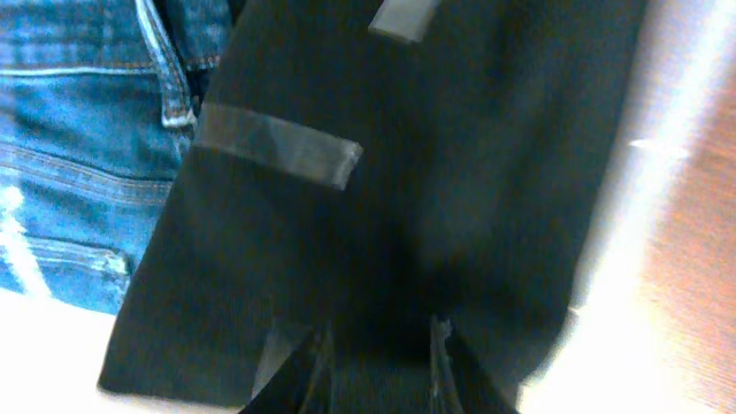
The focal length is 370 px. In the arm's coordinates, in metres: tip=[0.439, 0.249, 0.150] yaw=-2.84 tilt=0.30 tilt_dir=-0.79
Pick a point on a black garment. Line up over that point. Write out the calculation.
Black garment: at (476, 109)
Going straight down, the gripper lands at: (369, 322)
Gap right in the image ~ 0.028 m
Gap up in the image ~ 0.059 m
Image right, in the arm's axes = (cos(yaw), sin(yaw)) = (cos(-2.84), sin(-2.84)) = (-0.955, -0.297)
Image up, in the arm's axes = (-sin(yaw), cos(yaw)) = (0.297, -0.955)
Move = gap right * image right + gap up * image up = 0.028 * (-0.955, -0.297) + 0.059 * (0.297, -0.955) = (-0.009, -0.065) m
New position = tip + move = (0.439, 0.249) + (-0.009, -0.065) = (0.430, 0.184) m
Length of the move = sqrt((-0.009)**2 + (-0.065)**2) = 0.066 m
Lined up to begin with (within 0.02 m)? 0.066 >= 0.02, so no
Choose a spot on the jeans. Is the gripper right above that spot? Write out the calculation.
Jeans: at (108, 61)
Going straight down, the gripper lands at: (369, 322)
Gap right in the image ~ -0.108 m
Gap up in the image ~ 0.081 m
Image right, in the arm's axes = (cos(yaw), sin(yaw)) = (cos(-2.84), sin(-2.84)) = (-0.955, -0.297)
Image up, in the arm's axes = (-sin(yaw), cos(yaw)) = (0.297, -0.955)
Move = gap right * image right + gap up * image up = -0.108 * (-0.955, -0.297) + 0.081 * (0.297, -0.955) = (0.127, -0.045) m
New position = tip + move = (0.439, 0.249) + (0.127, -0.045) = (0.566, 0.204) m
Length of the move = sqrt(0.127**2 + (-0.045)**2) = 0.135 m
Lined up (within 0.02 m)? 0.135 >= 0.02, so no
